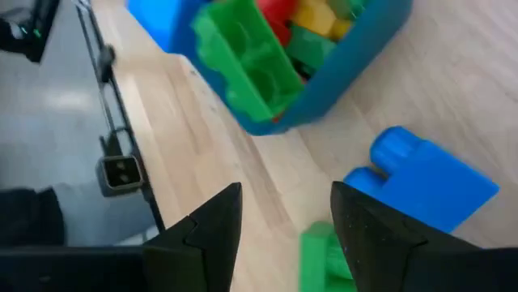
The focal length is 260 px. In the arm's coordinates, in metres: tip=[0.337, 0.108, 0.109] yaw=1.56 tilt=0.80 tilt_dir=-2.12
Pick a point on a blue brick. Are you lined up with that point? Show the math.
Blue brick: pixel (425, 182)
Going straight down, the gripper lands at: (351, 179)
Error right in the image ≈ 0.040 m
Error up in the image ≈ 0.000 m
Image right, in the arm's axes = (cos(yaw), sin(yaw)) = (cos(1.56), sin(1.56)) = (0.011, 1.000)
Image up, in the arm's axes = (-sin(yaw), cos(yaw)) = (-1.000, 0.011)
Move = error right * image right + error up * image up = 0.040 * (0.011, 1.000) + 0.000 * (-1.000, 0.011) = (0.000, 0.040) m
Target = tip + move = (0.337, 0.108) + (0.000, 0.040) = (0.337, 0.148) m
Length of the move = sqrt(0.000^2 + 0.040^2) = 0.040 m
Lined up (within 0.02 m)? 0.040 >= 0.02, so no
